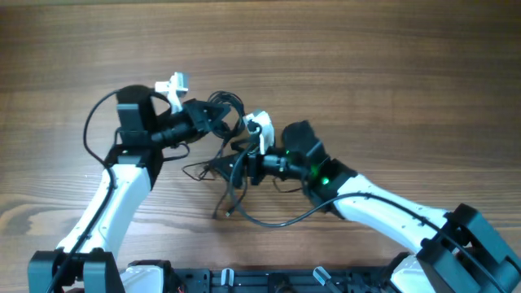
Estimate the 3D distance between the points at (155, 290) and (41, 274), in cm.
26.6
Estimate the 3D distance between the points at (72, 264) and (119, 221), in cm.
7.6
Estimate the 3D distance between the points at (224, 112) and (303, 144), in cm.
22.4
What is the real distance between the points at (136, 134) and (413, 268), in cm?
51.3
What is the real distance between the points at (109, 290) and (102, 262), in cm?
3.4
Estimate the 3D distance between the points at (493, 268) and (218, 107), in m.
0.528
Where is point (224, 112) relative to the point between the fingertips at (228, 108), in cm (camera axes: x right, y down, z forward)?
-0.7, 1.0, -1.4
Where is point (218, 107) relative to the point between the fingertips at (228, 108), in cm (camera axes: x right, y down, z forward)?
-1.8, -0.1, -1.8
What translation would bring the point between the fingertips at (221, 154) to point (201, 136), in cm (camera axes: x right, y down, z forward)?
-3.7, -3.6, -2.5
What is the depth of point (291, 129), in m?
0.620
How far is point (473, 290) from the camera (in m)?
0.424
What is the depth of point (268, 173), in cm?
69.9
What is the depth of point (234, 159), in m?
0.662
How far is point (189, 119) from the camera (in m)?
0.696
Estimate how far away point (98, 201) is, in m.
0.510
